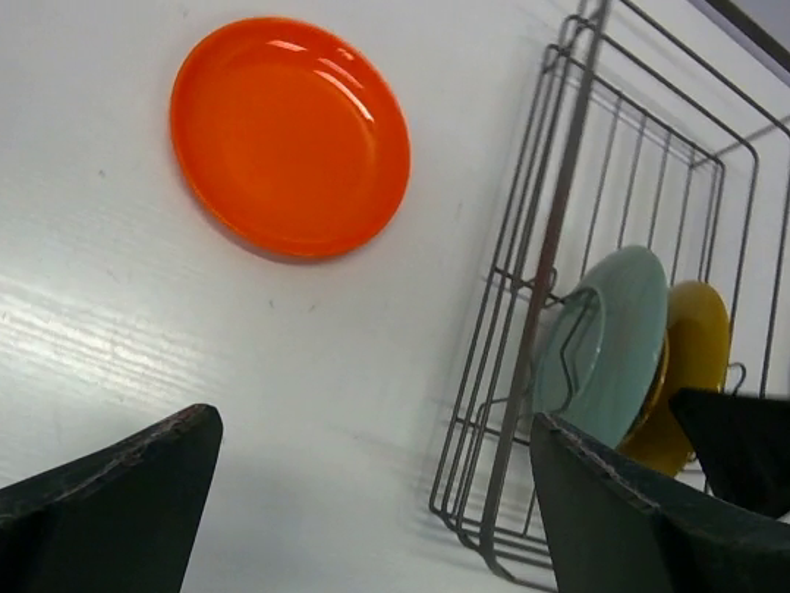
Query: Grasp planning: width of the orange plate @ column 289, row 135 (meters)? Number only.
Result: 0.15
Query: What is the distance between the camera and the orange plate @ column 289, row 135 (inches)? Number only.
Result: 14
